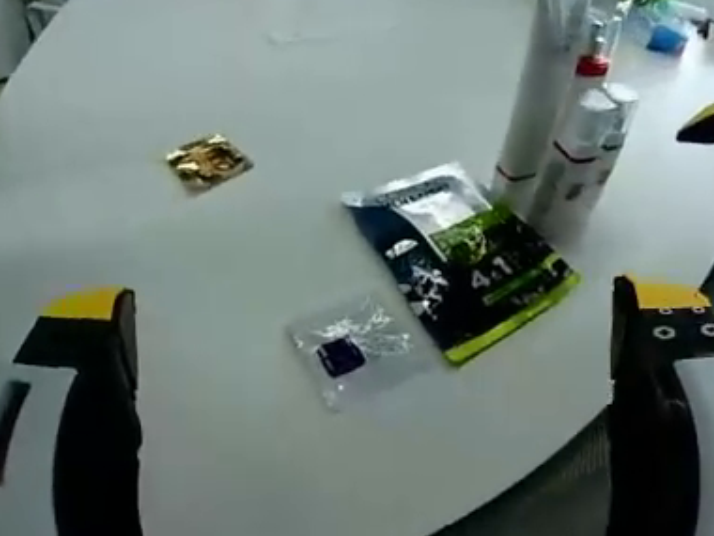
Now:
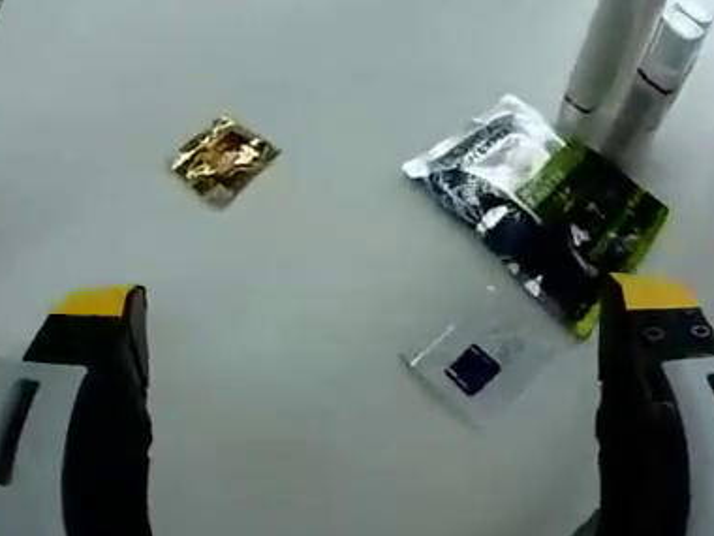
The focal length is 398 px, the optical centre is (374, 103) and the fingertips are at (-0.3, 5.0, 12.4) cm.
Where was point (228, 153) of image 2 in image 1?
[214, 159]
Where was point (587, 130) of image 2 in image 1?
[514, 197]
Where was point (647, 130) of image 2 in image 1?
[565, 199]
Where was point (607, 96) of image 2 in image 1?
[535, 168]
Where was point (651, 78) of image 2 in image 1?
[564, 148]
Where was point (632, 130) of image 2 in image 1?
[551, 198]
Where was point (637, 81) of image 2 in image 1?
[554, 152]
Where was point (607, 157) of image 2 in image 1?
[529, 222]
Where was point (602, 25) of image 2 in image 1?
[523, 101]
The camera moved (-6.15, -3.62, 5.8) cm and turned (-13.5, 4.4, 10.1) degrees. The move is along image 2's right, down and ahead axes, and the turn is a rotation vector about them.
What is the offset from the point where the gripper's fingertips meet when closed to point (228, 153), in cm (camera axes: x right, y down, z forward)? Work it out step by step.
In image 1: (214, 159)
Lens distortion: too large to triangulate
Estimated depth: about 27.5 cm
Right of the camera: about -10.6 cm
Down from the camera: about 3.6 cm
From the fingertips = (right, down, depth) - fingertips = (-10.6, 3.6, 27.5) - (-0.3, 5.0, 12.4) = (-10.3, -1.4, 15.1) cm
Between the fingers? no
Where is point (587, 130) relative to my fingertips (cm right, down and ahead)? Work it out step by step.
In image 1: (514, 197)
Lens distortion: too large to triangulate
Estimated depth: about 26.2 cm
Right of the camera: about 15.6 cm
Down from the camera: about 2.0 cm
From the fingertips = (right, down, depth) - fingertips = (15.6, 2.0, 26.2) - (-0.3, 5.0, 12.4) = (15.9, -3.0, 13.8) cm
Between the fingers? no
